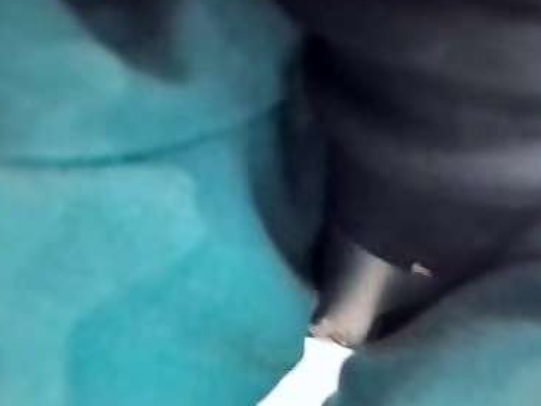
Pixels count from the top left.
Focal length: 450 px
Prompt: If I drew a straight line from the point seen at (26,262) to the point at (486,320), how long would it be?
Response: The distance separating the point seen at (26,262) and the point at (486,320) is roughly 6.2 cm.

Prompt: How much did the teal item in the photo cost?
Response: I can't tell its price from the photo.

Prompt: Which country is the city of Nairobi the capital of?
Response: Nairobi is the capital of Kenya.

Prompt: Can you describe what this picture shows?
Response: It is a blurry close-up of smooth teal areas beside a large dark shape, with a pale, rounded piece and a bright white strip near the bottom.

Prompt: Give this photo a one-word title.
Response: Blur

